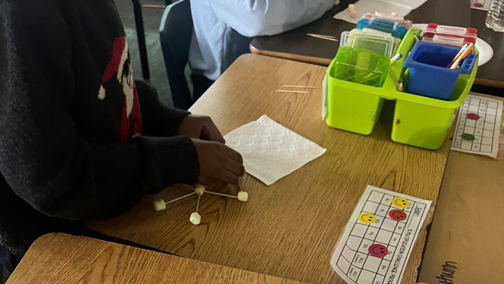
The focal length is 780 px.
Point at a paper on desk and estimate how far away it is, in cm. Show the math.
Location: (271, 149)
Opposite edges: (225, 140), (319, 156)
Size in the image = sqrt((319 - 225)**2 + (156 - 140)**2) = 95 px
Actual size ~ 17.9 cm
Depth = focal length * actual size / size in the image = 780 * 17.9 / 95 = 147.0 cm
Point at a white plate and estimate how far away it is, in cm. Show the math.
Location: (479, 45)
Opposite edges: (414, 23), (492, 55)
Size in the image = sqrt((492 - 414)**2 + (55 - 23)**2) = 84 px
Actual size ~ 19.4 cm
Depth = focal length * actual size / size in the image = 780 * 19.4 / 84 = 180.1 cm
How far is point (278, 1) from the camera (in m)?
1.87
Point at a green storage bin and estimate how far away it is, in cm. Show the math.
Location: (407, 108)
Opposite edges: (327, 99), (459, 106)
Size in the image = sqrt((459 - 327)**2 + (106 - 99)**2) = 132 px
Actual size ~ 24.4 cm
Depth = focal length * actual size / size in the image = 780 * 24.4 / 132 = 144.2 cm
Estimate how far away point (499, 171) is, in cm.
143.4
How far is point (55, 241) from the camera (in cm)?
119.1
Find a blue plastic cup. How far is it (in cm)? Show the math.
Location: (434, 70)
Opposite edges: (407, 75), (475, 61)
Size in the image = sqrt((475 - 407)**2 + (75 - 61)**2) = 69 px
Actual size ~ 12.3 cm
Depth = focal length * actual size / size in the image = 780 * 12.3 / 69 = 139.0 cm
